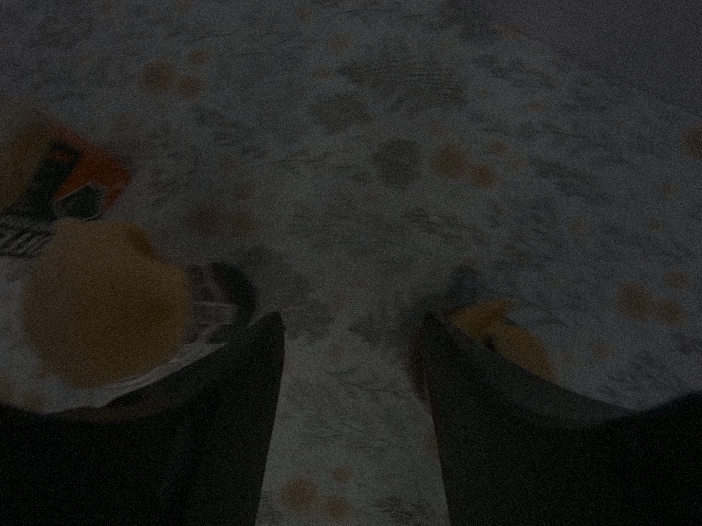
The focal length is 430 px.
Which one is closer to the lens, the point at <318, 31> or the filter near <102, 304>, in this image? filter near <102, 304>
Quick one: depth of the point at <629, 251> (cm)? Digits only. 48.6
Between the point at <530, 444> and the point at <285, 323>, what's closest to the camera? point at <530, 444>
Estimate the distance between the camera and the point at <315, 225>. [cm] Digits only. 49.2
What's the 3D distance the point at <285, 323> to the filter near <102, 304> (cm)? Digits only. 23.8
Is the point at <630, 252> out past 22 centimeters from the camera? yep
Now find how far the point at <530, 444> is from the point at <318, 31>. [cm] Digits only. 54.9
